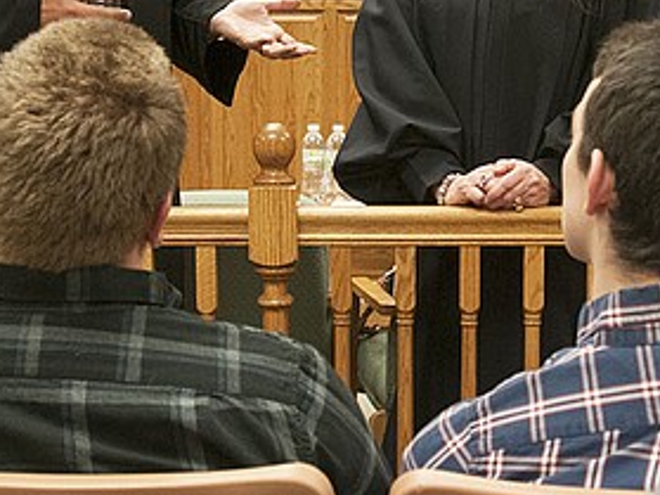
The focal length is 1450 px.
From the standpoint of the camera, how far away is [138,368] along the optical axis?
150 centimetres

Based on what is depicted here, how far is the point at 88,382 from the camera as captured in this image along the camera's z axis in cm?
150

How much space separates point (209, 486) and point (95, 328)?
32 centimetres

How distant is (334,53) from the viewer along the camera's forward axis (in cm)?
701

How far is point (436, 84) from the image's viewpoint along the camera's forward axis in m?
2.70

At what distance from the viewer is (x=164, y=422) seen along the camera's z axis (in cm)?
148

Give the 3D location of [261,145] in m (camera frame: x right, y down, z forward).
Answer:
(-0.11, -0.16, 2.32)

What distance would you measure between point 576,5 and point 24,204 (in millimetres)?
1425

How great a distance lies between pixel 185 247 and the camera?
2.71m

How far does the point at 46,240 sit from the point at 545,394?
1.80 ft

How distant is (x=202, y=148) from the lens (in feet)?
22.9

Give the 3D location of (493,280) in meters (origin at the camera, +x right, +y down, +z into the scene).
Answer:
(0.31, 0.06, 2.72)

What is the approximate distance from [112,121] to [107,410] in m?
0.32

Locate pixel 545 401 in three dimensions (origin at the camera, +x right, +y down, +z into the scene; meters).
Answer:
(0.21, 0.15, 1.42)

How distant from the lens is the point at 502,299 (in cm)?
271

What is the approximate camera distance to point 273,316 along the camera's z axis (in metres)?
2.42

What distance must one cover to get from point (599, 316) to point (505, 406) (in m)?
0.14

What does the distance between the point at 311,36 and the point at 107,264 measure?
220 inches
